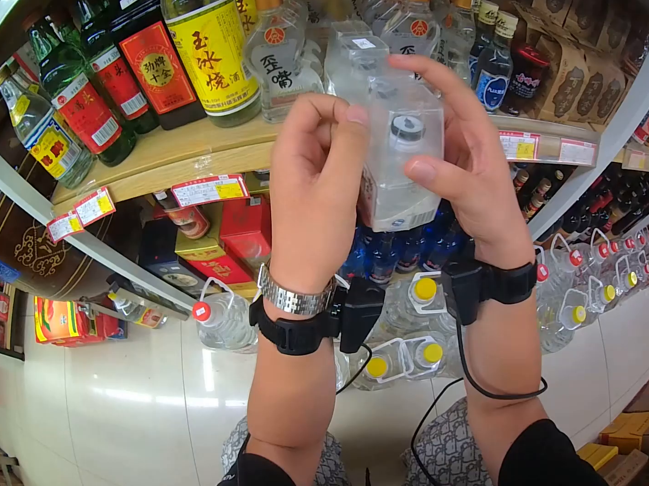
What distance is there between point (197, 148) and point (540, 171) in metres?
0.85

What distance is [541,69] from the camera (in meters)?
0.20

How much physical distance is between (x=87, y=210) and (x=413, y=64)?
43.4 centimetres

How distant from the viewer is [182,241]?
1.799 ft

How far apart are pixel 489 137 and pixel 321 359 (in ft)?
0.75

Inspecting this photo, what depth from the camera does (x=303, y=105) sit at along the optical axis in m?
0.17

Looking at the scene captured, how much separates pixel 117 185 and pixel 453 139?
0.38 m

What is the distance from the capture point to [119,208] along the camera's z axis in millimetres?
590

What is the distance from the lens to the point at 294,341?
201 mm

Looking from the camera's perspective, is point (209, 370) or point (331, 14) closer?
point (331, 14)

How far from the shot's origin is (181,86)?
254mm

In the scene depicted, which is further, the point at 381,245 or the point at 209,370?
the point at 209,370

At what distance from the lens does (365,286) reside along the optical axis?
0.21 metres

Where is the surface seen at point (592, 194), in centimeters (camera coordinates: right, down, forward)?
(71.4, -13.5, 48.0)

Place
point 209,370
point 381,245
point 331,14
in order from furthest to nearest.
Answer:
point 209,370 > point 381,245 > point 331,14

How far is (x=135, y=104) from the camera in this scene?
0.879ft

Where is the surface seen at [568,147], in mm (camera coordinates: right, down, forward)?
(328, -131, 253)

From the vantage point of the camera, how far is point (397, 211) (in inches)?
7.19

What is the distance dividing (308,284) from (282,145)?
0.09 meters

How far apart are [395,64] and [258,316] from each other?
20.8cm

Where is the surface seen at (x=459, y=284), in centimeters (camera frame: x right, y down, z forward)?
(11.5, 3.5, 21.7)

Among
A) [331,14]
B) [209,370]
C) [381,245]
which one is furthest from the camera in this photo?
[209,370]
